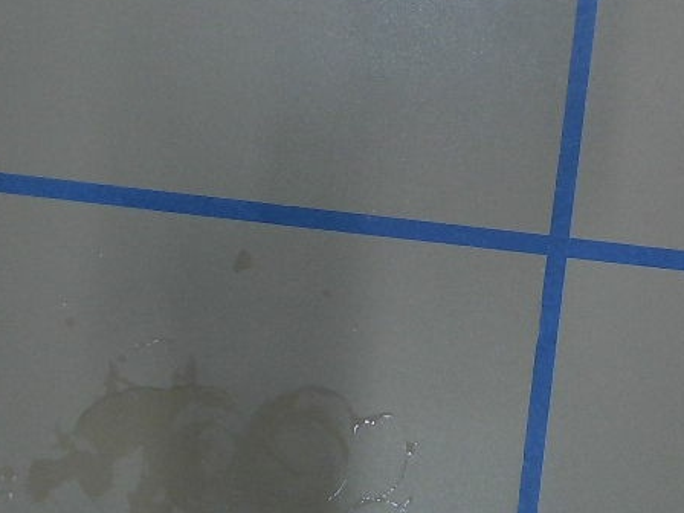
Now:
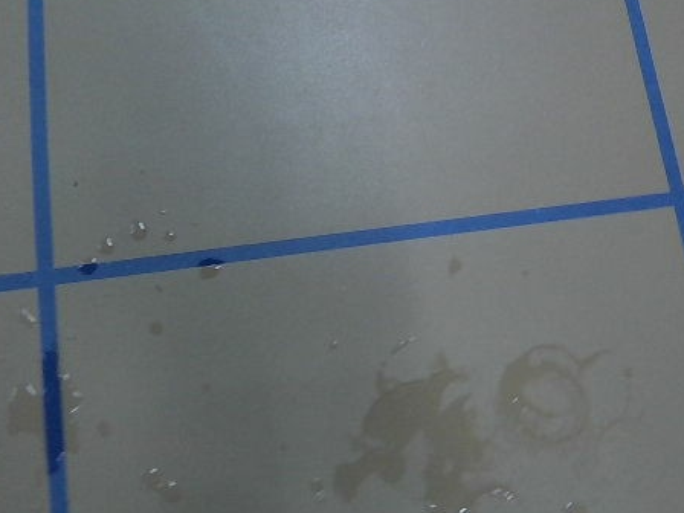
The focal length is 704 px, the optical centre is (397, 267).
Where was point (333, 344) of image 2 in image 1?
[70, 318]
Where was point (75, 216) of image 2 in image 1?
out of view
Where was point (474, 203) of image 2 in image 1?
[289, 191]
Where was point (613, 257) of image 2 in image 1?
[442, 303]
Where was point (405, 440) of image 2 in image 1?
[121, 452]
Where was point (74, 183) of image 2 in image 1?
out of view
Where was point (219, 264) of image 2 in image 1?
out of view
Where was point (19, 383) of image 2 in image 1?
out of view
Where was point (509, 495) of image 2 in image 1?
out of view
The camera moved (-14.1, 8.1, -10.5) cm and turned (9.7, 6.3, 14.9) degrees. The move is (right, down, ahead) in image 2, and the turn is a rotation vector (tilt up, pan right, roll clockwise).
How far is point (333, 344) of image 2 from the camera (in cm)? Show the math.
Same point in image 1: (70, 318)
Lens distortion: small
Corrected for the turn = (70, 318) rotated by (-9.7, -6.3, -14.9) degrees = (-1, 549)
Disparity in x = -1 - 333 = -334 px
Pixels from centre = -1 - 397 = -398 px
Depth = (focal length * move right - pixels from centre * move ahead) / disparity = (704 * (-14.1) - (-398) * (-10.5)) / (-334) = (-9926.4 - 4179) / (-334) = -14105.4 / (-334) = 42.2 cm
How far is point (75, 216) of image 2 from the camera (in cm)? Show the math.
Same point in image 1: out of view, so can't triangulate
Estimated depth ≈ 42.7 cm
